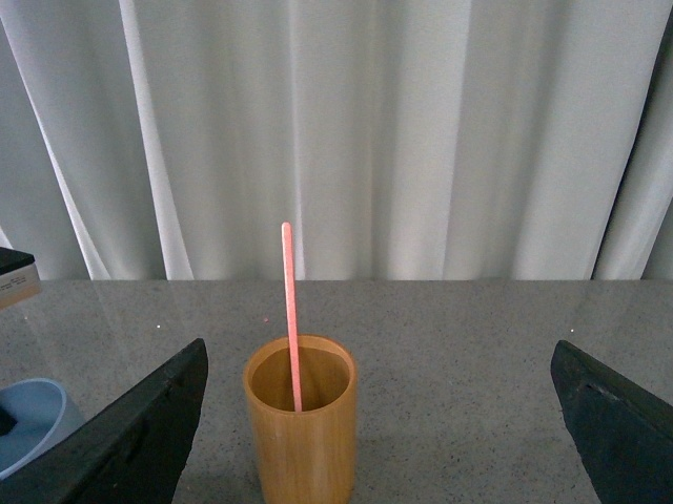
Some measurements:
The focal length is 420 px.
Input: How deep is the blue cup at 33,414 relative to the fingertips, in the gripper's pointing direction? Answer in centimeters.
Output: 13.4 cm or so.
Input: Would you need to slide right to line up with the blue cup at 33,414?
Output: no
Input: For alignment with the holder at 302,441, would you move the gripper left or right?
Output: For the holder at 302,441, it's left.
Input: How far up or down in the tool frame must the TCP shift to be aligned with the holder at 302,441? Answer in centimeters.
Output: Shift 17.5 cm down.
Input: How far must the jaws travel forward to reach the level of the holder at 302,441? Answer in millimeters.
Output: 103 mm from the fingertips.
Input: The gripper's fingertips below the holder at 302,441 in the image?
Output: No.
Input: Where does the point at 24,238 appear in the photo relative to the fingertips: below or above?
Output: In the photo, the point at 24,238 is above the fingertips.
